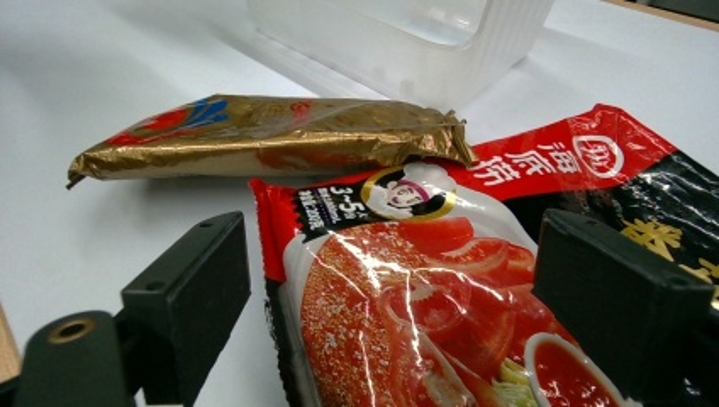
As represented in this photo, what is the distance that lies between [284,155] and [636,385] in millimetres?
140

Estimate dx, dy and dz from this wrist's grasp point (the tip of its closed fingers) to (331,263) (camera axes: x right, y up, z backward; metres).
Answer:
(-0.018, -0.014, -0.015)

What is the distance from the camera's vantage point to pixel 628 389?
0.215ft

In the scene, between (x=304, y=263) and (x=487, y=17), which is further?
(x=487, y=17)

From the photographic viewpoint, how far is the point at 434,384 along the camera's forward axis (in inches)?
4.18

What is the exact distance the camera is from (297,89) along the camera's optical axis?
0.890ft

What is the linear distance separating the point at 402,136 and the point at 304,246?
6.6cm

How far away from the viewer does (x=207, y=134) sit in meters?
0.17

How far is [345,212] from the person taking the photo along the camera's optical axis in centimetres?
14.2

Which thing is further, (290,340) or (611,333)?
(290,340)

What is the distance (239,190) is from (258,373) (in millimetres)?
101

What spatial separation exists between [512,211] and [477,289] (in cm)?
4.0

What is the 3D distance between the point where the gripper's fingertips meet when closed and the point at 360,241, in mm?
22

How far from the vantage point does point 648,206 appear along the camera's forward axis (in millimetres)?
164

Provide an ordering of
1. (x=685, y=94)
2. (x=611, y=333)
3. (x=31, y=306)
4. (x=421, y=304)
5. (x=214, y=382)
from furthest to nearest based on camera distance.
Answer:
(x=685, y=94) > (x=31, y=306) > (x=214, y=382) > (x=421, y=304) > (x=611, y=333)

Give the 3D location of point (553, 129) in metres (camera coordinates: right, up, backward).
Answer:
(0.101, 0.038, -0.191)

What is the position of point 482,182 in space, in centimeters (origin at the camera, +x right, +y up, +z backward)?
(5.2, 0.9, -15.6)

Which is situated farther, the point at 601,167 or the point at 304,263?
the point at 601,167

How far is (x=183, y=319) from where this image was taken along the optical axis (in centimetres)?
6.5

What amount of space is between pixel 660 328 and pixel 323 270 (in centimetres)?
9.1

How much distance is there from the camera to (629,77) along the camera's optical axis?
0.28 meters

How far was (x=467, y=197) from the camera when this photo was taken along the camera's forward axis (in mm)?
149

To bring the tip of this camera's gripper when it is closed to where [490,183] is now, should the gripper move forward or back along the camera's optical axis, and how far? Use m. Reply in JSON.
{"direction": "forward", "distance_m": 0.043}

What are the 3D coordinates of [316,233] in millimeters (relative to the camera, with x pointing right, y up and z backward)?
(-16, -11, -135)

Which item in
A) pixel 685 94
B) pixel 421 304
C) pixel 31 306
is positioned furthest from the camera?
pixel 685 94

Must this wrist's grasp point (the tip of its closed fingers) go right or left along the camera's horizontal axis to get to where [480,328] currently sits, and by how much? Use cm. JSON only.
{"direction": "right", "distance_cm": 3.0}

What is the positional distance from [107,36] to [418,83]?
0.958 feet
